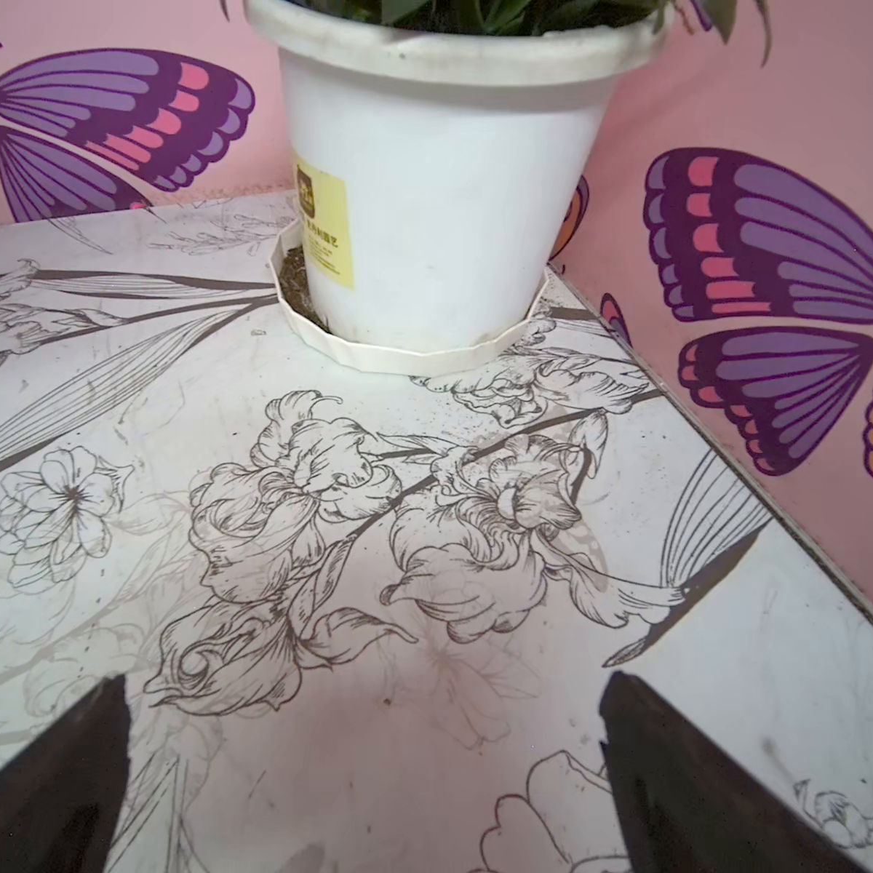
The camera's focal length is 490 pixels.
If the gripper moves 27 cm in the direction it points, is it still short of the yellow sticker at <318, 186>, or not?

No.

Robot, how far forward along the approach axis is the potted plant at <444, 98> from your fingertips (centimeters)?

12.3

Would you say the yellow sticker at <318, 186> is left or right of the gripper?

left

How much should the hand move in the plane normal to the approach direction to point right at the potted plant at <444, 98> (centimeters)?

right by 2.3, up by 10.6

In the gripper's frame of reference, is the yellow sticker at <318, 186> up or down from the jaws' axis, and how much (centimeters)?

up by 8.0

